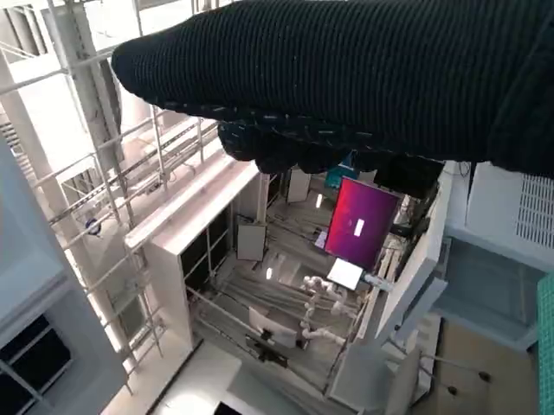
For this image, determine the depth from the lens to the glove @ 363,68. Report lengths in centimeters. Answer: Approx. 6.0 cm.
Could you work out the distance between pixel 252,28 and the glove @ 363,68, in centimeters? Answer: Approx. 2.3 cm.
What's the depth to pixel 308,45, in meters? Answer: Approx. 0.062 m.
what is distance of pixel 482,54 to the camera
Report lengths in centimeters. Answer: Approx. 5.2 cm.
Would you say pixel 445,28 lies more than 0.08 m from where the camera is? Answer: No.
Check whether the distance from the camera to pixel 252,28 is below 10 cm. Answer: Yes.
